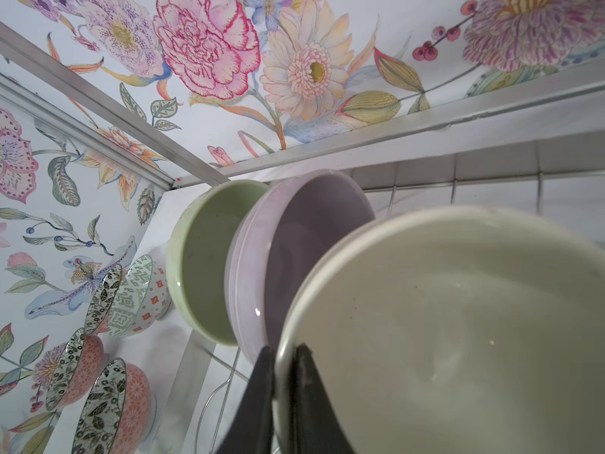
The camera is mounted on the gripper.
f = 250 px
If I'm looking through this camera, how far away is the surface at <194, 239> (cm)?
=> 15 cm.
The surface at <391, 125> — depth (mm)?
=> 298 mm.
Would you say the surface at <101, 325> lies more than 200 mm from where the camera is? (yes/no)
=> Yes.
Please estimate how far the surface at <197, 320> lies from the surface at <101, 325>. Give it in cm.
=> 38 cm.
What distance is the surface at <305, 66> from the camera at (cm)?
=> 28 cm.
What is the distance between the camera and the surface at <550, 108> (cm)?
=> 21 cm.
